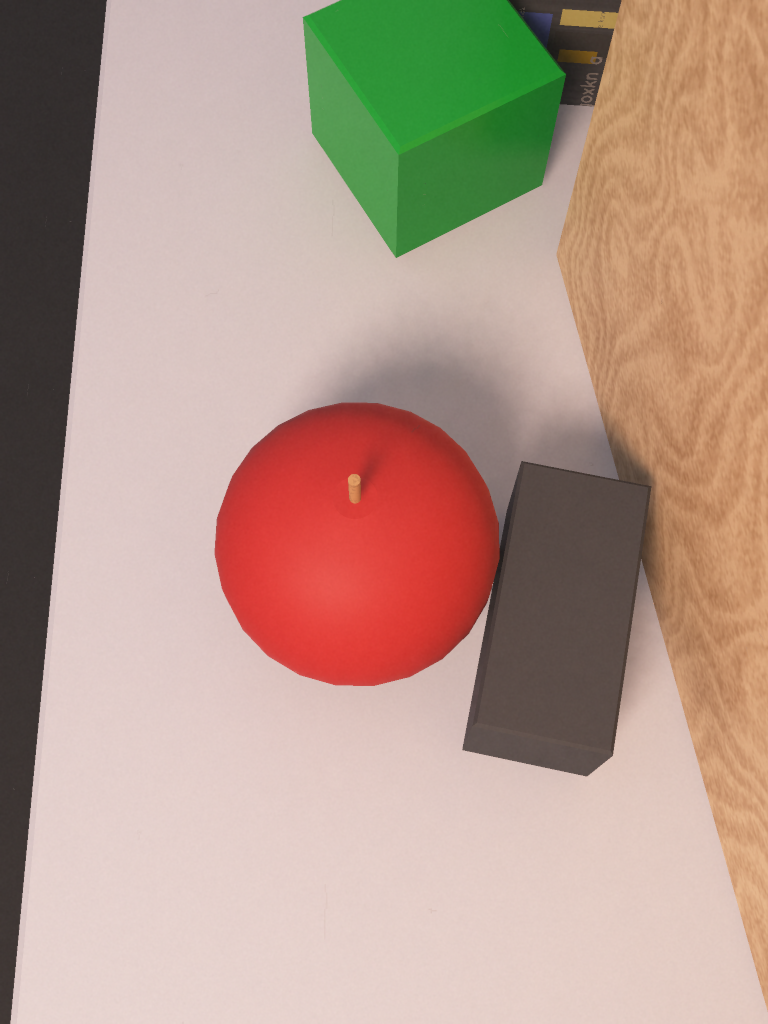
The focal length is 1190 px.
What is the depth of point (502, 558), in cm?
27.4
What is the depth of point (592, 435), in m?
0.317
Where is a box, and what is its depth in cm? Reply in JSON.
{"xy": [559, 621], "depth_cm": 26.3}
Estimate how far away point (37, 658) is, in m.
1.209
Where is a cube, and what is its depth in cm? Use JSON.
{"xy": [430, 109], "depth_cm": 29.3}
